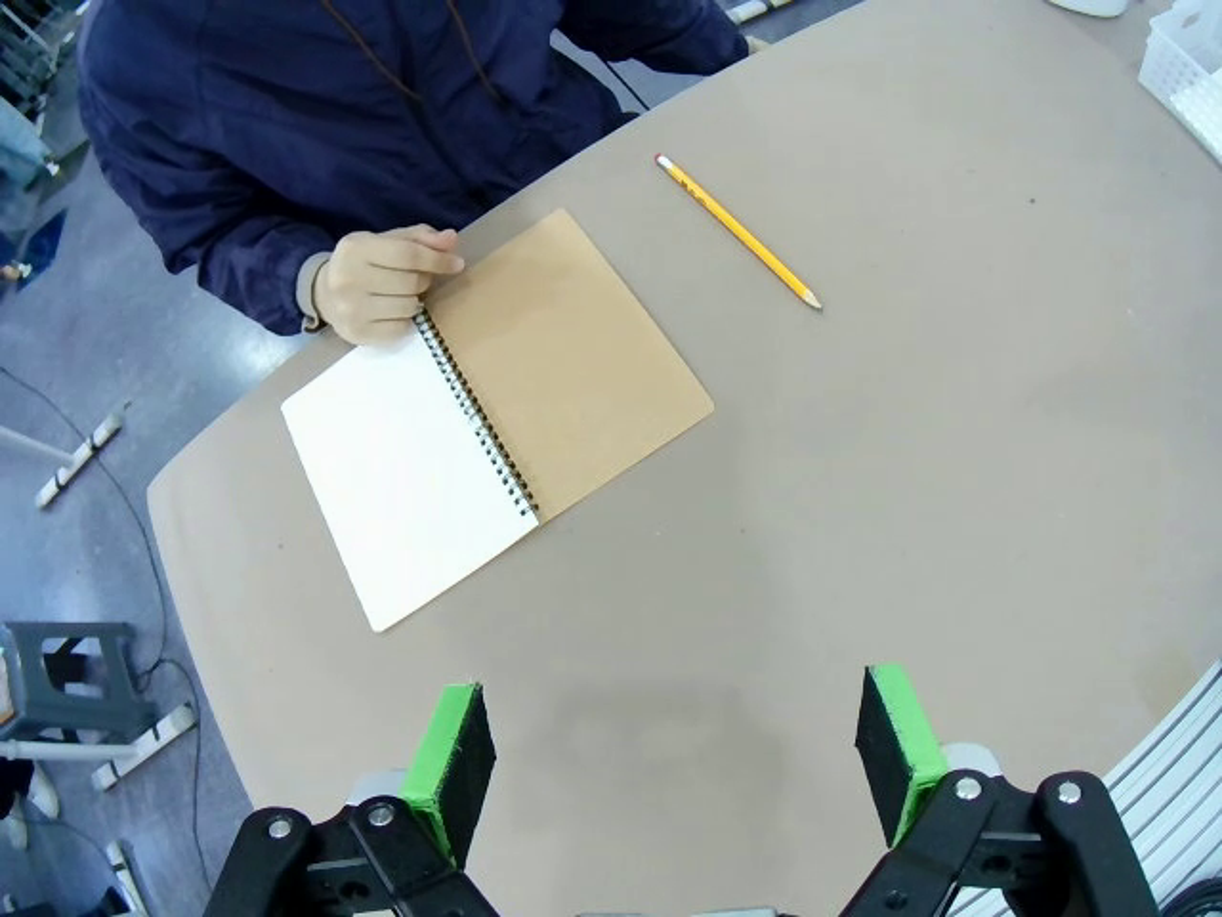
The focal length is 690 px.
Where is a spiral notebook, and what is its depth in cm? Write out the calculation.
Position in the image: (575, 365)
Edges: (325, 518), (640, 308)
Apparent span = sqrt((640 - 325)^2 + (518 - 308)^2) = 379 px
Real span ≈ 27.5 cm
Distance = focal length * real span / apparent span = 690 * 27.5 / 379 = 50.1 cm
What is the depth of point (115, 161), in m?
0.43
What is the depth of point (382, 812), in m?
0.09
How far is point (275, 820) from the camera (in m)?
0.09
